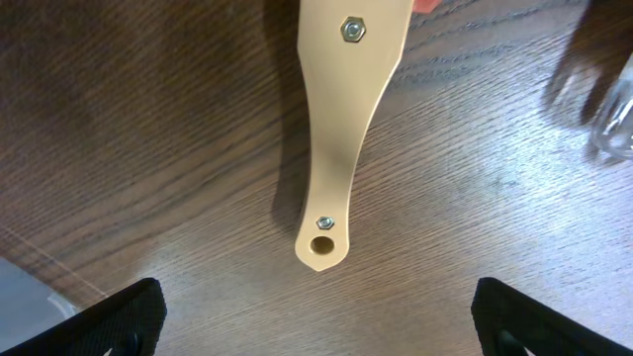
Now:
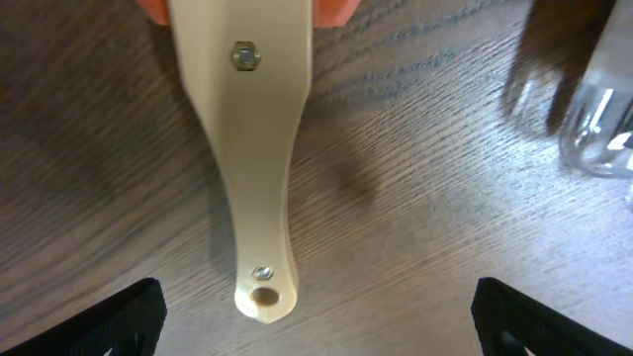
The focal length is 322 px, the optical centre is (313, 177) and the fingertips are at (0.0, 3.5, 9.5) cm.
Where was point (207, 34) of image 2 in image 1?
[326, 8]
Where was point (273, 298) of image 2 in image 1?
[328, 247]
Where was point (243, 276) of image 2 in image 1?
[308, 224]
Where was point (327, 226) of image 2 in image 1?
[379, 189]
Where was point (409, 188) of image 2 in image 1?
[456, 161]
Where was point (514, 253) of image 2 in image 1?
[536, 228]
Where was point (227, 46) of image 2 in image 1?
[341, 20]
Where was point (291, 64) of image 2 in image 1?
[389, 40]
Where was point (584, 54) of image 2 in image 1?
[622, 55]
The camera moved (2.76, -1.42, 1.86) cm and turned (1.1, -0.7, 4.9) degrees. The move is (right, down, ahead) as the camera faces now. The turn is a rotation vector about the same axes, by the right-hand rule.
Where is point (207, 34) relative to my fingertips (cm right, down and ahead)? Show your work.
Same point in image 1: (326, 8)
Lens distortion: small
With the camera's turn undone = (326, 8) rotated by (-1.1, 0.7, -4.9) degrees = (316, 15)
Shift in x = 316 - 207 = 109 px
Pixels from centre = 316 - 313 = 3 px
Depth = (focal length * move right - pixels from centre * move ahead) / shift = (322 * 2.76 - 3 * 1.86) / 109 = (888.72 - 5.58) / 109 = 883.14 / 109 = 8.1 cm
Right of the camera = (x - centre x) * depth / focal length = (207 - 313) * 8.1 / 322 = -2.7 cm
Down from the camera = (y - centre y) * depth / focal length = (34 - 177) * 8.1 / 322 = -3.6 cm
From the fingertips = (right, down, depth) - fingertips = (-2.7, -3.6, 8.1) - (0.0, 3.5, 9.5) = (-2.7, -7.1, -1.4) cm
Between the fingers? no
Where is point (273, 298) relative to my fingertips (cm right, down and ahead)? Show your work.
Same point in image 1: (328, 247)
Lens distortion: small
With the camera's turn undone = (328, 247) rotated by (-1.1, 0.7, -4.9) degrees = (338, 252)
Shift in x = 338 - 273 = 65 px
Pixels from centre = 338 - 313 = 25 px
Depth = (focal length * move right - pixels from centre * move ahead) / shift = (322 * 2.76 - 25 * 1.86) / 65 = (888.72 - 46.5) / 65 = 842.22 / 65 = 13.0 cm
Right of the camera = (x - centre x) * depth / focal length = (273 - 313) * 13.0 / 322 = -1.6 cm
Down from the camera = (y - centre y) * depth / focal length = (298 - 177) * 13.0 / 322 = 4.9 cm
From the fingertips = (right, down, depth) - fingertips = (-1.6, 4.9, 13.0) - (0.0, 3.5, 9.5) = (-1.6, 1.4, 3.5) cm
Between the fingers? no
